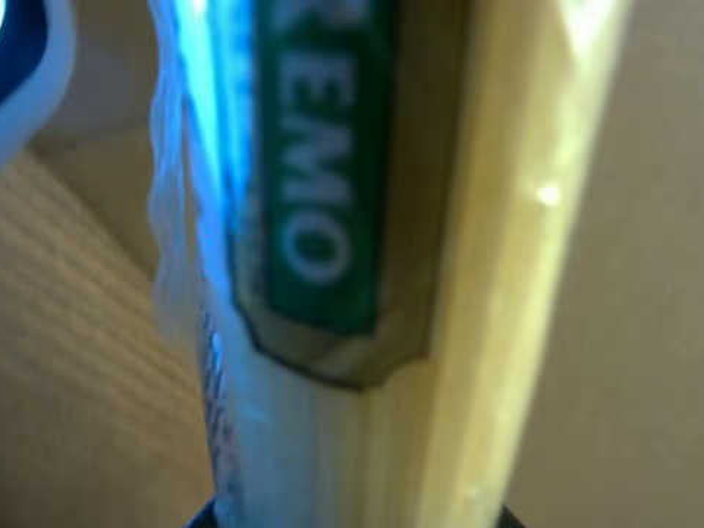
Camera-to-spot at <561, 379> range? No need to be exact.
The camera is 31 cm from the spot at <561, 379>.
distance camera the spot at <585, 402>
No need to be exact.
32 cm or so.
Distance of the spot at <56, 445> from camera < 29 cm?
Yes
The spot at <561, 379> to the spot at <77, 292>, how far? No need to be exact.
It's about 28 cm.
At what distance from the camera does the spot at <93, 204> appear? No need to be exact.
Approximately 19 cm.
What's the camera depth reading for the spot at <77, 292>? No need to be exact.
That's 17 cm.
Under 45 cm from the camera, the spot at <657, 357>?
Yes
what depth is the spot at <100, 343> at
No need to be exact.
Its depth is about 18 cm.
